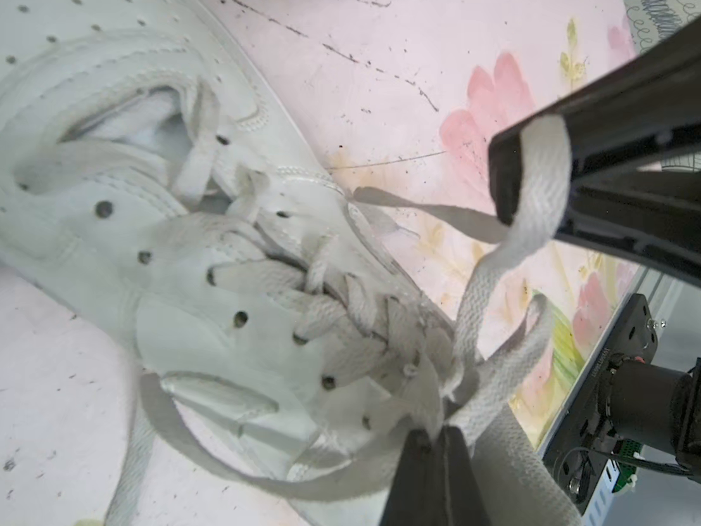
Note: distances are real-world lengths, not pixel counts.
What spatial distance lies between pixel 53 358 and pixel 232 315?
92mm

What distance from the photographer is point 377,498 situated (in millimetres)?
132

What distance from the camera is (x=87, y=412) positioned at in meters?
0.180

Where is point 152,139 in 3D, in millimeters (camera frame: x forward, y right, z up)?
(119, -49, 31)

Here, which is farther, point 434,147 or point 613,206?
point 434,147

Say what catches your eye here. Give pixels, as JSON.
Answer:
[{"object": "laces", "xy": [539, 184]}]

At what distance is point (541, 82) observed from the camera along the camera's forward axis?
1.001 ft

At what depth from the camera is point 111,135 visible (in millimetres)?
111

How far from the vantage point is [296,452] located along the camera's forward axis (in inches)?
4.90

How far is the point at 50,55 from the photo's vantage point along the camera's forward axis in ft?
0.356

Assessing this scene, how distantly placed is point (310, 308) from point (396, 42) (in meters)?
0.180

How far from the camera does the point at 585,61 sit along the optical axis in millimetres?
336

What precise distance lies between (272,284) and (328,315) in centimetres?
1.6

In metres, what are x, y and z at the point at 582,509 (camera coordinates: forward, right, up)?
(0.350, 0.195, -0.192)

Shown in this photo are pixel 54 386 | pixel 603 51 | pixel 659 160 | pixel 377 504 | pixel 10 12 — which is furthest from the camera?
pixel 603 51

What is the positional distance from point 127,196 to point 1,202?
0.084ft

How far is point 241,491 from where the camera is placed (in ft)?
0.694

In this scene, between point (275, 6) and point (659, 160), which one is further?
point (275, 6)
